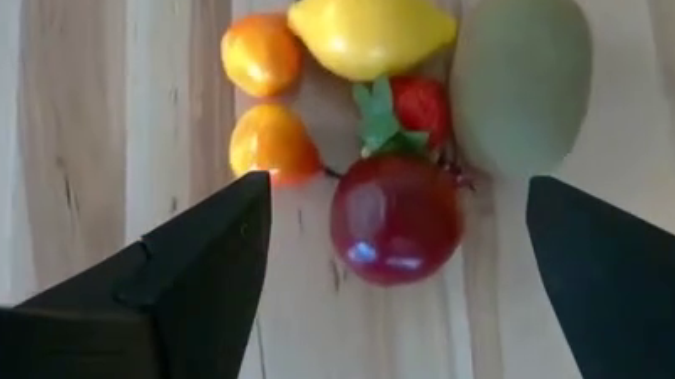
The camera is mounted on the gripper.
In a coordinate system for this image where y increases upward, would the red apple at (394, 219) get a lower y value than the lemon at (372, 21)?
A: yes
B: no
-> A: yes
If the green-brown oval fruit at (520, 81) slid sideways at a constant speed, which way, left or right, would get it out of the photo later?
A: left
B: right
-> A: left
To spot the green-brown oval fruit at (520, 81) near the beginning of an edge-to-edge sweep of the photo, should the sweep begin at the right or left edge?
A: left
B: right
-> B: right
